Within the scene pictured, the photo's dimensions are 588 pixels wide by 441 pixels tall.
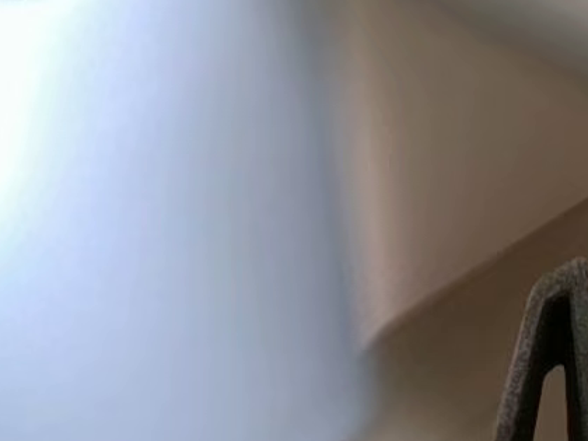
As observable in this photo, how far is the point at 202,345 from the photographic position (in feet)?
3.25

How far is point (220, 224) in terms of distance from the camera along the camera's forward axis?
2.993 feet

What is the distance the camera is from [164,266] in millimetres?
903

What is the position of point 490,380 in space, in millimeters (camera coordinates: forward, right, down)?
(1331, 293, 239)

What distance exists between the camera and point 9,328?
33.27 inches

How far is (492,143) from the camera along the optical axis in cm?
123.7

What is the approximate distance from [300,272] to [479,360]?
1.579 ft

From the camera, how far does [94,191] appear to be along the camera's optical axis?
81.3 cm

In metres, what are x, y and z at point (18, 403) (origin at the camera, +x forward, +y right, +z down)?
(0.898, -0.244, 0.171)

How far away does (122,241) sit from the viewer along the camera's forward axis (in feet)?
2.82

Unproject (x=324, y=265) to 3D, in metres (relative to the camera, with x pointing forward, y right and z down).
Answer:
(1.031, 0.036, 0.050)

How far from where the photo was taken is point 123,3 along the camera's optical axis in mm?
737

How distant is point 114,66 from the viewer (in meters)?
0.76

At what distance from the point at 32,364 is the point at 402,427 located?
23.64 inches
